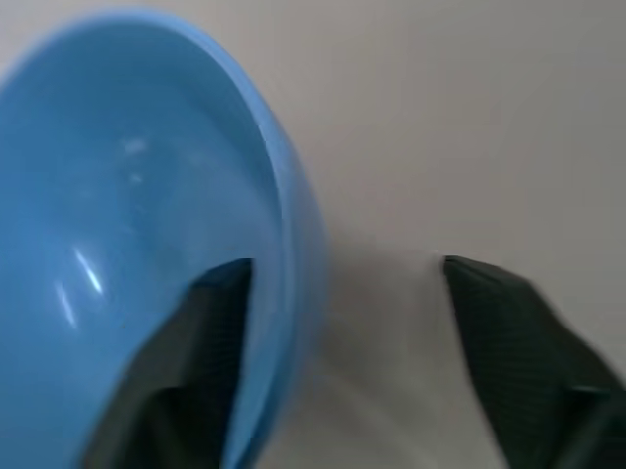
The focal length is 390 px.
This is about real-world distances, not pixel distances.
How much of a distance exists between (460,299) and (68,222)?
147 mm

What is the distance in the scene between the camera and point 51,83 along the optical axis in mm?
122

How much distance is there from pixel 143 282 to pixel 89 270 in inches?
0.97

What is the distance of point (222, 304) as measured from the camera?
7.5cm

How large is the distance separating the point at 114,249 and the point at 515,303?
146mm

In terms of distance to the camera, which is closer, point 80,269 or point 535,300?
point 535,300

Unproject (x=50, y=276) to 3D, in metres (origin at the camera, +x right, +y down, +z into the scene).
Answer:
(-0.106, 0.016, 0.153)

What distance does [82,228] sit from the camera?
0.506ft

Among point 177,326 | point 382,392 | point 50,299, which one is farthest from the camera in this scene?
point 50,299

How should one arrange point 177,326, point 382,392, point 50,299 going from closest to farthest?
point 177,326, point 382,392, point 50,299

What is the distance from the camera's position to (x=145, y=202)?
15.2cm

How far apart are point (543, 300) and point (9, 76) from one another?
0.156 meters

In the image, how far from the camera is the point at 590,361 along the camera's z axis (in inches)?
2.55

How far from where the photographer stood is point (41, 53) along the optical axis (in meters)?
0.115

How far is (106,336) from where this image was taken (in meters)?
0.153

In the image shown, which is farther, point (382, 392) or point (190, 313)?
point (382, 392)

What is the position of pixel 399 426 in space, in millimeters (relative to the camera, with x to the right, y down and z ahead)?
(23, 51, 103)

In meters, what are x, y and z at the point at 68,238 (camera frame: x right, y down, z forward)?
(-0.099, 0.001, 0.154)

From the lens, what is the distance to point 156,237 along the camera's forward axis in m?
0.152

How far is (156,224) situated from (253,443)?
0.100 m

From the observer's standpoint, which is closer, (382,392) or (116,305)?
(382,392)

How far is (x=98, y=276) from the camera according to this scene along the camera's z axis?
0.516 feet

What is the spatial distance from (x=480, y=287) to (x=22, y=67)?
0.472ft
